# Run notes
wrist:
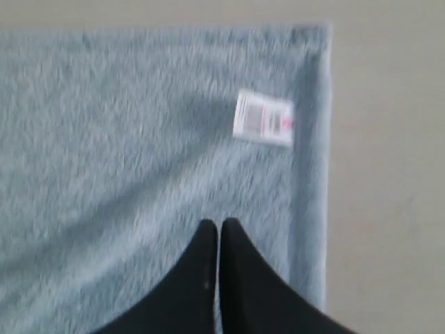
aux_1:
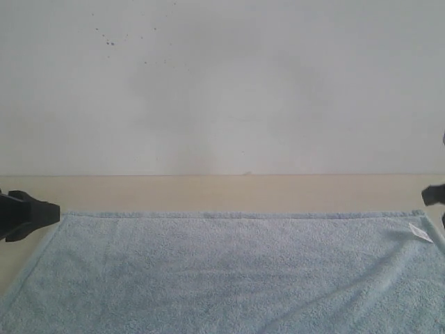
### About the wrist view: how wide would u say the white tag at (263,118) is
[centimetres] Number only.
4.0

